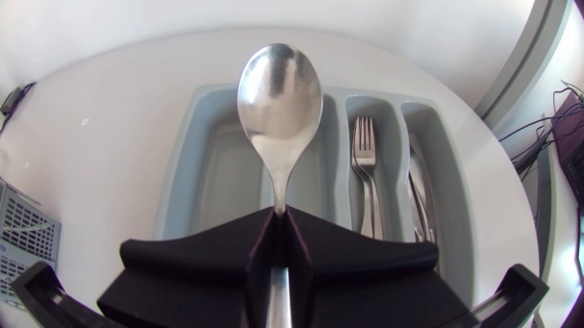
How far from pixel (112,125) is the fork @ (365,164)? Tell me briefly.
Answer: Somewhere around 36.8 centimeters.
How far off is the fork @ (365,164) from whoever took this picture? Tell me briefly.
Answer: Roughly 22.7 centimeters.
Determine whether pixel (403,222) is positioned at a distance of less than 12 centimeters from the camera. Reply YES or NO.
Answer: NO
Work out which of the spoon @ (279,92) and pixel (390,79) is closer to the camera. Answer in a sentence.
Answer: It's the spoon @ (279,92).
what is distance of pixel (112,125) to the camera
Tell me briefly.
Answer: About 25.5 centimeters from the camera.
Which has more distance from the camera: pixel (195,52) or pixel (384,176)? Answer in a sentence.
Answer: It would be pixel (195,52).
